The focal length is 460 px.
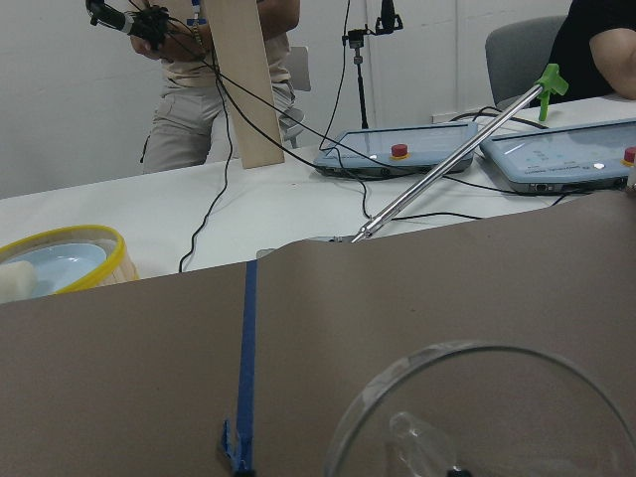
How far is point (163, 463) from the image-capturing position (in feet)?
0.829

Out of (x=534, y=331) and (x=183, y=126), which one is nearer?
(x=534, y=331)

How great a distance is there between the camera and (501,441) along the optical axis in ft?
0.774

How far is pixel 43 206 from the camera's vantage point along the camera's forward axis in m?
0.988

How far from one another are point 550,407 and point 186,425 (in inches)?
8.12

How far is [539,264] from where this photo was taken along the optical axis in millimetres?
363

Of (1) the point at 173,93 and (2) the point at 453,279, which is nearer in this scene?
(2) the point at 453,279

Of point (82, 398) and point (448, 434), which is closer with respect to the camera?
point (448, 434)

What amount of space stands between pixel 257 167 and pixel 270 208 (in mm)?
223

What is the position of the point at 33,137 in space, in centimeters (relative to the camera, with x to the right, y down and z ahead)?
(-124.0, -44.8, 200.2)

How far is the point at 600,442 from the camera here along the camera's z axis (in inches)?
8.98

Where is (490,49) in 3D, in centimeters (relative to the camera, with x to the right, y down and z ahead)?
(58.1, -64.6, 155.4)

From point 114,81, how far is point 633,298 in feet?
6.796

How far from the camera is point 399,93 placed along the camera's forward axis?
85.24 inches

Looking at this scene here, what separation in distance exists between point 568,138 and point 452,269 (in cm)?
56.4

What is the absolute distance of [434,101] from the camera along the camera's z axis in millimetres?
2203

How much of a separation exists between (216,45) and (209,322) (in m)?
0.688

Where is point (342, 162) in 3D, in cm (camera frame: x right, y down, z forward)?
(4.5, -14.5, 85.8)

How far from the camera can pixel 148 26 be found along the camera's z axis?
1.065 meters

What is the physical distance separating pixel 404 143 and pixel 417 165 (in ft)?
0.377

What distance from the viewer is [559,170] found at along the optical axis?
68.9cm

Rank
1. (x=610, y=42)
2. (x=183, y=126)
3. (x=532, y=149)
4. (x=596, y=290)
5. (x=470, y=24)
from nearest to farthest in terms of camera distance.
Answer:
(x=596, y=290) < (x=532, y=149) < (x=610, y=42) < (x=183, y=126) < (x=470, y=24)

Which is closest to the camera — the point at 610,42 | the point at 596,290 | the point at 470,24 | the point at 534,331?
the point at 534,331
